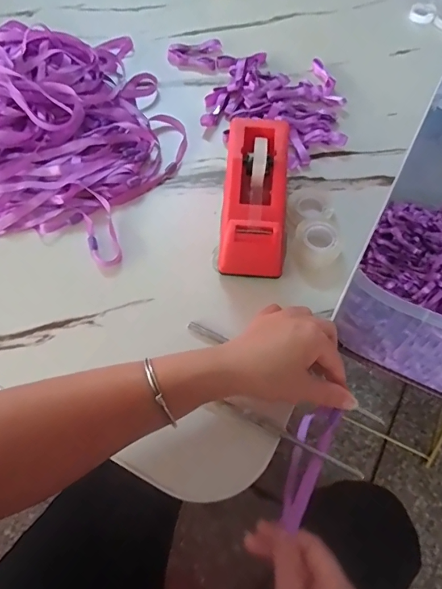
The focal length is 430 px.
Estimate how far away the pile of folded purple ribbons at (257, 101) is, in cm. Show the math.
Edges: (178, 68), (345, 100)
Real size ≈ 21.2 cm
Size in the image = sqrt((345 - 178)^2 + (100 - 68)^2) = 170 px
Distance from the camera = focal length * real size / size in the image = 430 * 21.2 / 170 = 53.6 cm
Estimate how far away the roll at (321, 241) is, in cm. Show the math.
Edges: (317, 219), (317, 269)
Real size ≈ 4.9 cm
Size in the image = 269 - 219 = 50 px
Distance from the camera = focal length * real size / size in the image = 430 * 4.9 / 50 = 42.1 cm
